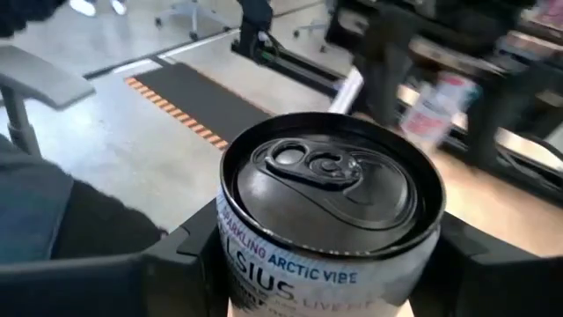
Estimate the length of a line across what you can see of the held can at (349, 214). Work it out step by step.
True span ~ 5.4 cm
Edges: (217, 214), (442, 214)
Span in pixels = 442 - 217 = 225 px
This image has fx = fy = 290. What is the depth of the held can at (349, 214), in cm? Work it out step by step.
Distance = focal length * true span / span in pixels = 290 * 5.4 / 225 = 7.0 cm
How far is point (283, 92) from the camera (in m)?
2.105
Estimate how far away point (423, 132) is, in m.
0.371
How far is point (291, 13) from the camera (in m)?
3.382
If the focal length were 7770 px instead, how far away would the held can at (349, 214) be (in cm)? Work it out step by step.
Distance = focal length * true span / span in pixels = 7770 * 5.4 / 225 = 186.5 cm
